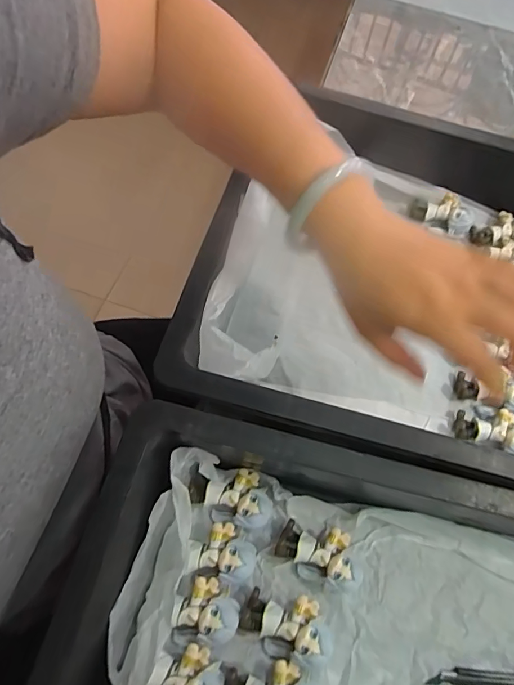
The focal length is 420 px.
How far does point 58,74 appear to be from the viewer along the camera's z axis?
23.7 centimetres

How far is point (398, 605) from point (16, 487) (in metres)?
0.266

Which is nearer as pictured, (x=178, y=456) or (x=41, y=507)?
(x=41, y=507)

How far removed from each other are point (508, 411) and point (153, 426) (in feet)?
0.928

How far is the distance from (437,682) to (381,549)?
0.283 feet

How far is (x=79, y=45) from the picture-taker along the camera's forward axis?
0.767 ft

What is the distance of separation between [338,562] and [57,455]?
0.643 ft

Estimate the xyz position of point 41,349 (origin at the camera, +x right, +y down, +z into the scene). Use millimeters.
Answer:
(-106, 4, 219)

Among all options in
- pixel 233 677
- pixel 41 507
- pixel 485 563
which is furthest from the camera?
pixel 485 563

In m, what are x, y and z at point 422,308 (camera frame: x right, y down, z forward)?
(0.090, -0.018, 0.223)

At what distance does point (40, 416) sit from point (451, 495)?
238mm

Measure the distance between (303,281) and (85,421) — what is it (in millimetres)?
207

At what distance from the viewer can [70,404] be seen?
0.236 m

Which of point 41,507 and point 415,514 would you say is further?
point 415,514

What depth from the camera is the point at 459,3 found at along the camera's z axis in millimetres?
594

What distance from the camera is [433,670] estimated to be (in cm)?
28.4

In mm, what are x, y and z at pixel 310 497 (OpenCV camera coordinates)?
(43, 122, 329)

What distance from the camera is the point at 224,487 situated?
1.032 ft

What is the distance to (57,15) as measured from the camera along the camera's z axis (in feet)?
0.720

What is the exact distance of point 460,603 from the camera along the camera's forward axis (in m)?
0.301

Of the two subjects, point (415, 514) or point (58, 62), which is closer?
point (58, 62)

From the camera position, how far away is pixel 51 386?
22.4 centimetres

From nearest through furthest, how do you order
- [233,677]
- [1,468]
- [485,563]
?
[1,468] → [233,677] → [485,563]
